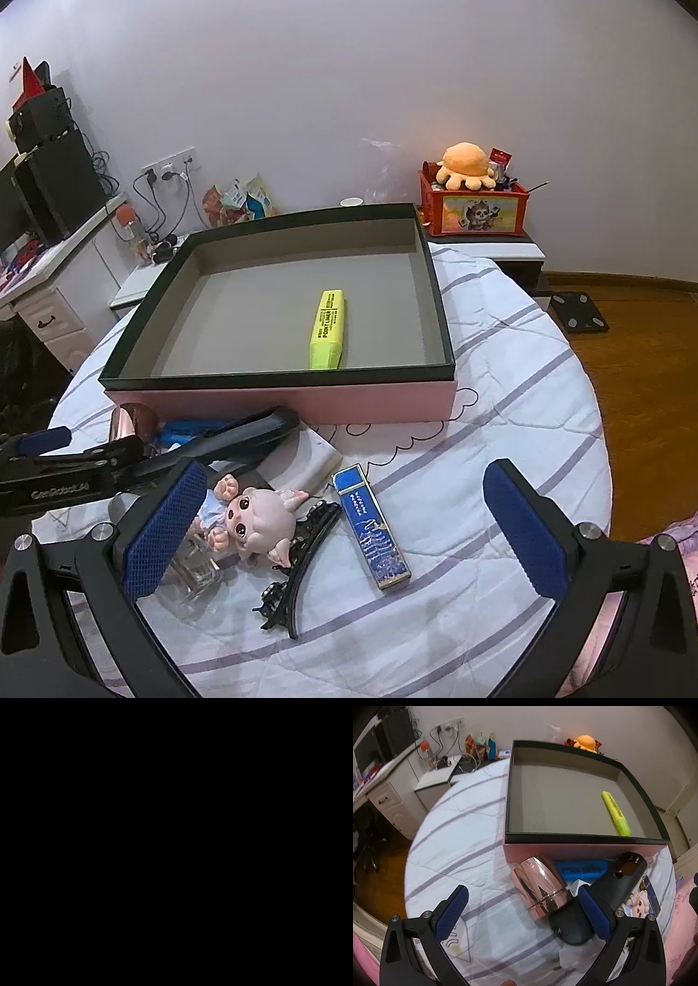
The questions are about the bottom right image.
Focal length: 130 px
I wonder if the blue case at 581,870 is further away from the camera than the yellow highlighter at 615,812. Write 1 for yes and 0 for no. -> 0
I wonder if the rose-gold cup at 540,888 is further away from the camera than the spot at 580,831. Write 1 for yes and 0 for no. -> 0
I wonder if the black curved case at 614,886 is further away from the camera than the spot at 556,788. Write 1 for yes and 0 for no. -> 0
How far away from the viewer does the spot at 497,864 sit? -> Maybe 15 cm.
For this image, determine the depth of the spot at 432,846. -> Around 16 cm.
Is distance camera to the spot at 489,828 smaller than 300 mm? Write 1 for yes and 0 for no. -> 1
